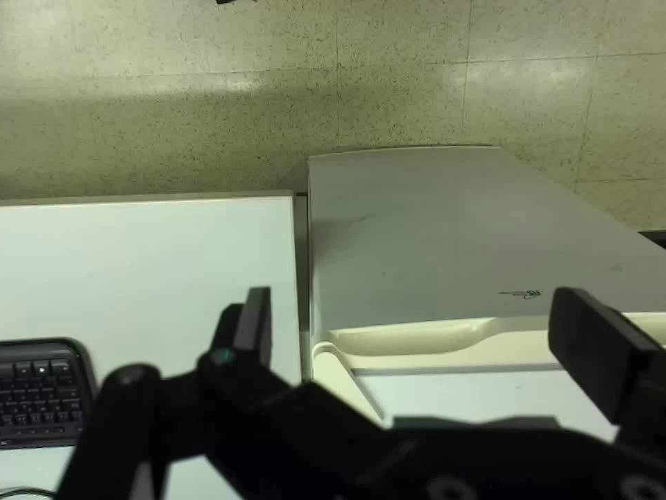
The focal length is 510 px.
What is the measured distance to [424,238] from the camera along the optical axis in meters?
0.712

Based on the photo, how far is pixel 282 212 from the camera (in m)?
0.620

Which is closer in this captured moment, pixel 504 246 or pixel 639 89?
pixel 504 246

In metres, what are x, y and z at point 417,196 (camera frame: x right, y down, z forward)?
(0.144, -0.091, 0.880)

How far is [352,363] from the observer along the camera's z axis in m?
0.501

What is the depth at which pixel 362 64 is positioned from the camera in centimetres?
111.7

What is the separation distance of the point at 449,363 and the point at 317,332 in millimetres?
134

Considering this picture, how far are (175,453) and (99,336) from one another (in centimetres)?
63.5

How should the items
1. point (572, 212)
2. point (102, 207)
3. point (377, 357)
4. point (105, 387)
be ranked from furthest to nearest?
point (572, 212) > point (102, 207) > point (377, 357) > point (105, 387)

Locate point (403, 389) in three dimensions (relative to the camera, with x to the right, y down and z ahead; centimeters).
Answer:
(7.0, 13.9, 50.8)

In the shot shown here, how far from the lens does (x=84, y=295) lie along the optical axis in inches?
25.65

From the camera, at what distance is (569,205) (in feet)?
2.663

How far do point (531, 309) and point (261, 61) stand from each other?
2.711 ft

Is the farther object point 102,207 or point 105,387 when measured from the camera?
point 102,207

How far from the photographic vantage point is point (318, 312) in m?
0.550

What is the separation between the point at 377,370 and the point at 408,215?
0.350 metres

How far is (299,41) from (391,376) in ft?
2.739

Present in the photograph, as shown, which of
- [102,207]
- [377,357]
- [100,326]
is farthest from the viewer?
[100,326]

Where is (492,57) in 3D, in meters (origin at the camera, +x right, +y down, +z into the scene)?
(0.345, -0.418, 1.119)

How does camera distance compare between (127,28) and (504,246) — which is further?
(127,28)

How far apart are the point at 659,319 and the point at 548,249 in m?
0.169

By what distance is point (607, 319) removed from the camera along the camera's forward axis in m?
0.140

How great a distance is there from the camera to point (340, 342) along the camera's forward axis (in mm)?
514
